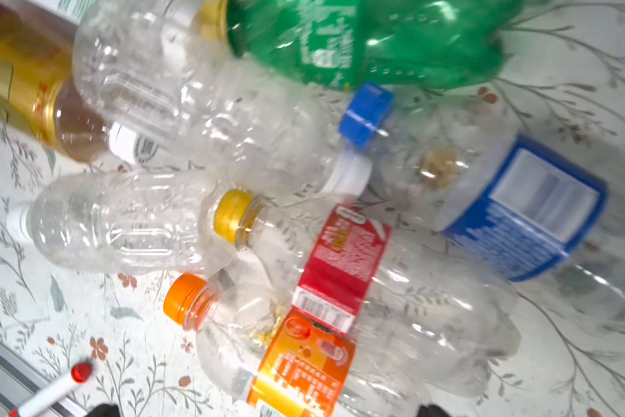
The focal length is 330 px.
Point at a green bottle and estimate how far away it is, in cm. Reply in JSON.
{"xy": [383, 12], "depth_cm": 15.5}
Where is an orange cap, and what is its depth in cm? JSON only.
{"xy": [184, 292], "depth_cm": 20.6}
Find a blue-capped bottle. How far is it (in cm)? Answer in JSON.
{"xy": [476, 182], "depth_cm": 14.5}
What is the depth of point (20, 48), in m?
0.20
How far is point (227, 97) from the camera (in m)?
0.18
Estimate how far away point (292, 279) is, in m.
0.18
